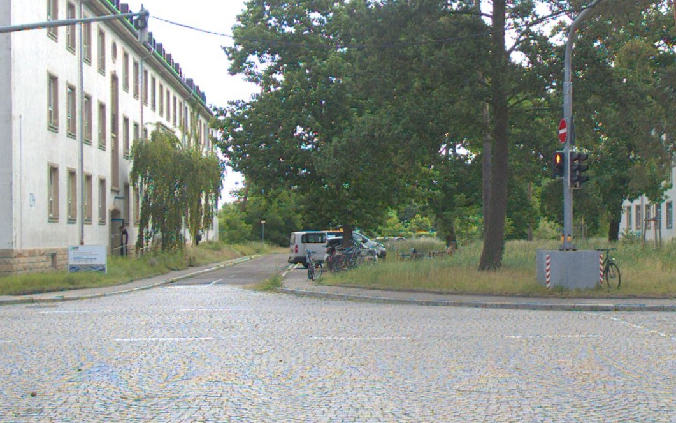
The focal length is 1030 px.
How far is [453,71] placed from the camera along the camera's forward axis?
29.2 meters

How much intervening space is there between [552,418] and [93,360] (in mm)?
6782

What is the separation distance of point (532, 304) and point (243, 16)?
28.8 meters

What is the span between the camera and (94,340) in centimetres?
1585

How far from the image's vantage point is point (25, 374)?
39.5 ft

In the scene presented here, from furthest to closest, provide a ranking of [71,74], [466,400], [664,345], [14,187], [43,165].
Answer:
[71,74] → [43,165] → [14,187] → [664,345] → [466,400]

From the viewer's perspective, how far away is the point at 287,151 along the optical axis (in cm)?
4560

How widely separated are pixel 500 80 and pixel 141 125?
32.5 m

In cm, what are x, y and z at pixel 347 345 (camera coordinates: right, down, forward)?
(14, 183, 1471)

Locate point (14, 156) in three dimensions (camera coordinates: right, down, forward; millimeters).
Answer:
(-11314, -1822, 36821)

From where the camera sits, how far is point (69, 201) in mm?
44139

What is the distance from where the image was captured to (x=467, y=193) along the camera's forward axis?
68.6 m

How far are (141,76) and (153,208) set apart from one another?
887 cm

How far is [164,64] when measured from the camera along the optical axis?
215ft

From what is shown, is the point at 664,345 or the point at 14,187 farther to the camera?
the point at 14,187

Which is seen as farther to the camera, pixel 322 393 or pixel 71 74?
pixel 71 74

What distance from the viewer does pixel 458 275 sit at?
31.1m

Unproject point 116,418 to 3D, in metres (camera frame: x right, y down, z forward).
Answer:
(-1.92, 1.71, 9.04)

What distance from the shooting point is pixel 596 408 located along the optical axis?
359 inches

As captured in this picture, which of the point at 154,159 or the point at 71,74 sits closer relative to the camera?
the point at 71,74

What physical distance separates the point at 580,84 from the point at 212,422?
865 inches

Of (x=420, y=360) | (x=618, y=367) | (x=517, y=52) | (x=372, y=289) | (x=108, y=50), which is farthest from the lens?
(x=108, y=50)

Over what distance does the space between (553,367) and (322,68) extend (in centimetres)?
3225
